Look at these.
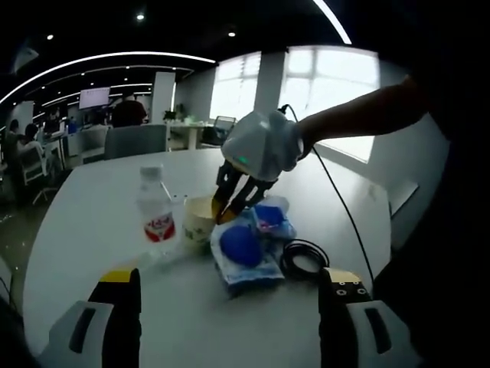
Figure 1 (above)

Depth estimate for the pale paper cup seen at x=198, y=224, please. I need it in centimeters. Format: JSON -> {"estimate_cm": 27}
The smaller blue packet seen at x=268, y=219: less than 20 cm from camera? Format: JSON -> {"estimate": false}
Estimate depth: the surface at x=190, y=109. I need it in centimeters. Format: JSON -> {"estimate_cm": 462}
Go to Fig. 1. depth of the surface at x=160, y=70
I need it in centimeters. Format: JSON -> {"estimate_cm": 362}
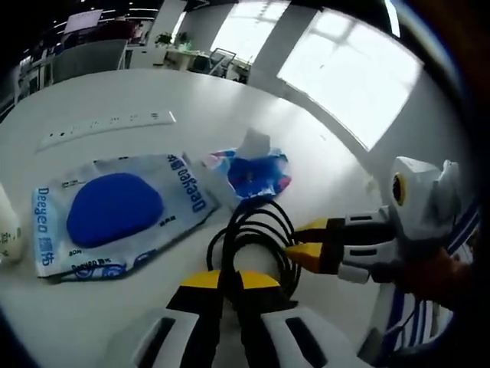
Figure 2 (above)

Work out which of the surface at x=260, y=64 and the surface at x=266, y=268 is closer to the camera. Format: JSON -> {"estimate": "surface at x=266, y=268"}
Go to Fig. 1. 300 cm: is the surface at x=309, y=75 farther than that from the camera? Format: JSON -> {"estimate": false}
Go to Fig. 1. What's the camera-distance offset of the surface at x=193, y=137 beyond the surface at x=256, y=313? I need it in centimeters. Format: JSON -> {"estimate_cm": 301}
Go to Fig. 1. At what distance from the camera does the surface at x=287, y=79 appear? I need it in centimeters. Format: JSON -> {"estimate_cm": 220}
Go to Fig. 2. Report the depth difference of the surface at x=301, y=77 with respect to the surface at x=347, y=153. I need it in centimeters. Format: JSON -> {"estimate_cm": 99}
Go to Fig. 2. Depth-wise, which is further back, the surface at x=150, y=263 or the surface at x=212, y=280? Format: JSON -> {"estimate": "surface at x=150, y=263"}
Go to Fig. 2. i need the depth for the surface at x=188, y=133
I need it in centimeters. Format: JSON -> {"estimate_cm": 28}
